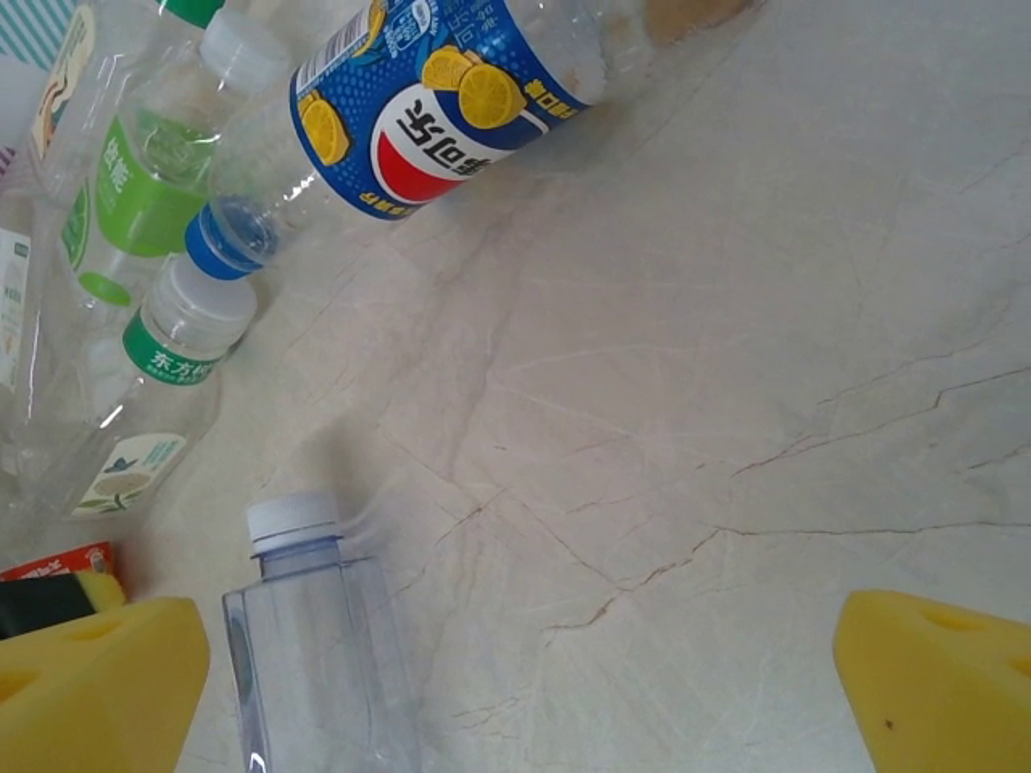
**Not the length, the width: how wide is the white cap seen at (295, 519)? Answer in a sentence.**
The white cap seen at (295, 519) is approximately 1.8 centimeters in width.

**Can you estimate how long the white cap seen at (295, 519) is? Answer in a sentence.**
Tip to tip, the white cap seen at (295, 519) measures about 3.2 centimeters.

